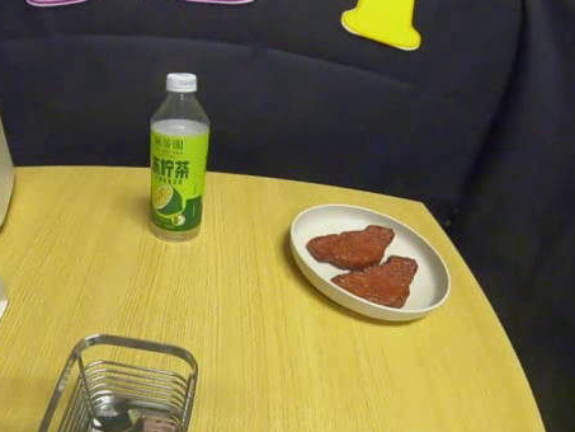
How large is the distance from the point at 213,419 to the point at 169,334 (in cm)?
9.9

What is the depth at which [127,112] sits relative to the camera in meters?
0.638

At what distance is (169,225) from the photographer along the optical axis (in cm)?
44.0

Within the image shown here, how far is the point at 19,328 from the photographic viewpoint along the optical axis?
29.6cm

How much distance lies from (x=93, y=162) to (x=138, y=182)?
0.164 m

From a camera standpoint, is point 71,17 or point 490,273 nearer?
point 71,17

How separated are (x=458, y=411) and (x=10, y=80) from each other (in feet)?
2.567

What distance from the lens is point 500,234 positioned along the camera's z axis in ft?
2.770

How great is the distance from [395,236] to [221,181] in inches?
10.35

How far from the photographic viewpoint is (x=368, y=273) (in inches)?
17.76

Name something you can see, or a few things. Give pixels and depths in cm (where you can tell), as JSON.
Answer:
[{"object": "small wire basket", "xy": [118, 423]}, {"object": "green-labelled bottle", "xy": [178, 162], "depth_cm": 40.6}, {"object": "wooden table", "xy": [349, 421], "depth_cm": 28.9}]

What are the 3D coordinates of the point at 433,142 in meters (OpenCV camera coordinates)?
(0.310, -0.188, 0.827)

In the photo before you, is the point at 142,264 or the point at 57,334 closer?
the point at 57,334

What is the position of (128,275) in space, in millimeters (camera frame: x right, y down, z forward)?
(-157, 65, 388)

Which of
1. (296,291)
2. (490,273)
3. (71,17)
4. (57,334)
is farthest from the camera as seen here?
(490,273)

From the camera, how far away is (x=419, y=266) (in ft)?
1.665

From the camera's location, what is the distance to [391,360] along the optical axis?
363 mm

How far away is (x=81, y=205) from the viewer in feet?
1.619
